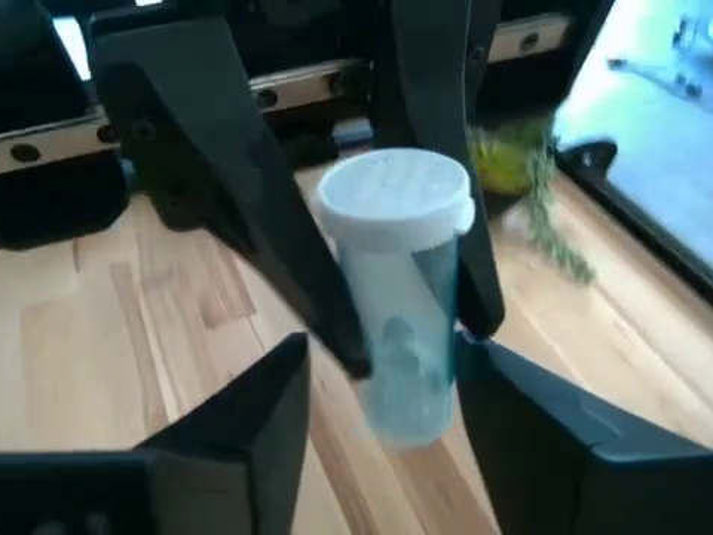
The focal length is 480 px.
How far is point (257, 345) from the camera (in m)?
0.390
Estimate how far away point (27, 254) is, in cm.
42.5
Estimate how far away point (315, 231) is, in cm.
9.5
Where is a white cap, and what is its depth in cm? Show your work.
Location: (395, 201)
Opposite edges: (315, 200), (471, 200)
Size in the image = 471 - 315 = 156 px
True size ≈ 2.5 cm
Depth = focal length × true size / size in the image = 480 × 2.5 / 156 = 7.7 cm
